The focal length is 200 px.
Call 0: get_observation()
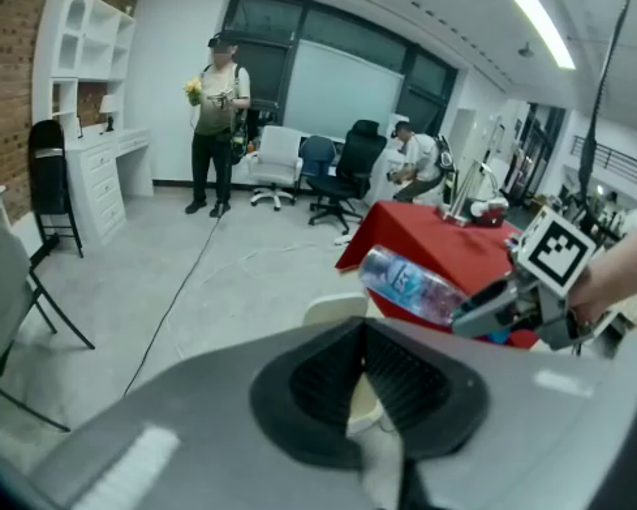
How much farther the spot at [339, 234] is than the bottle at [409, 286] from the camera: 1.67 m.
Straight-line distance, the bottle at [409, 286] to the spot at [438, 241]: 0.29 m.
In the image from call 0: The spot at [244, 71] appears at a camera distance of 1.18 m.
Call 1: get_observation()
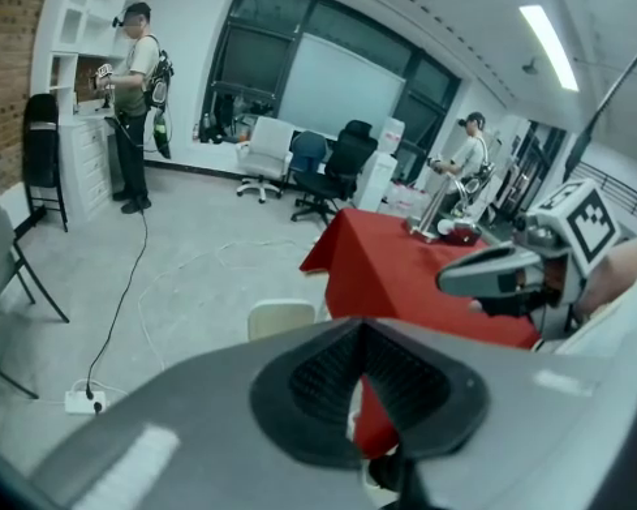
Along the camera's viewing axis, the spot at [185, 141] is 1.93 m out.
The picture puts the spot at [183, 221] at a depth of 1.53 m.
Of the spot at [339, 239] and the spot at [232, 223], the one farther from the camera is the spot at [232, 223].
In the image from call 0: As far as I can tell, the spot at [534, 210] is 3.69 m from the camera.
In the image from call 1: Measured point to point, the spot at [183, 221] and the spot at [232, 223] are 0.42 m apart.
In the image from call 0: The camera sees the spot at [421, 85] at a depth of 2.10 m.
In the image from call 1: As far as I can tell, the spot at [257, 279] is 1.33 m from the camera.
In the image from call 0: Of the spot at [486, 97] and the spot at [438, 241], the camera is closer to the spot at [438, 241].
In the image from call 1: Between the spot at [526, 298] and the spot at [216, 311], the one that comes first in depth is the spot at [526, 298].
